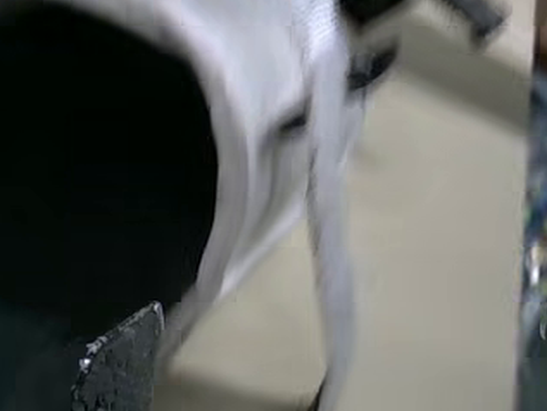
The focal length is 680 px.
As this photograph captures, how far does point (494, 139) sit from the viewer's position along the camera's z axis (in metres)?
0.315

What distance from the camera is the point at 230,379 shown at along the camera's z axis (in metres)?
0.180

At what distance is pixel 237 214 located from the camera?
145 millimetres

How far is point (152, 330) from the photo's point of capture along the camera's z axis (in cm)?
10.2

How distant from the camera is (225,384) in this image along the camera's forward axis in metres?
0.178

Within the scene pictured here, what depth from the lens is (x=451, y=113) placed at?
12.53 inches

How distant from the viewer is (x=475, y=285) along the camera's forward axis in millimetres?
242
